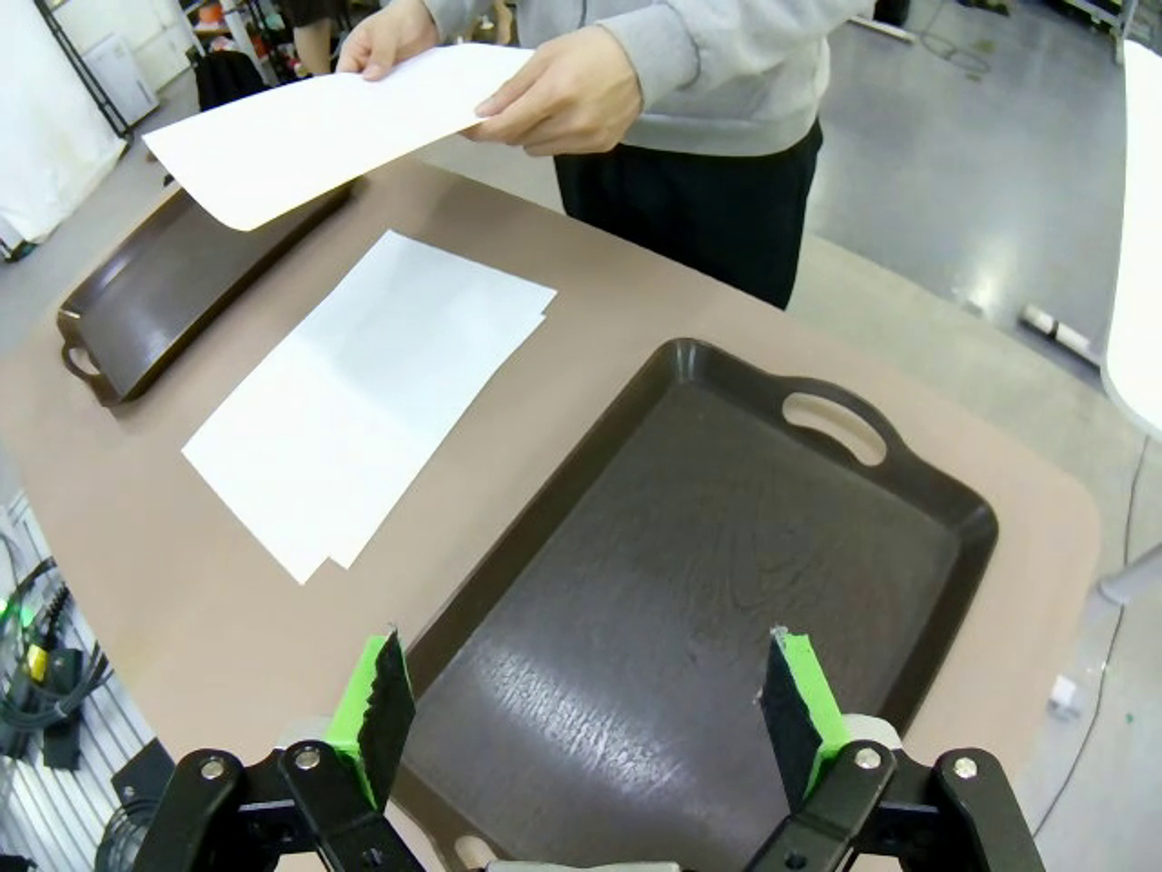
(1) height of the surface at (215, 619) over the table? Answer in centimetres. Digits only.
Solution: 0.0
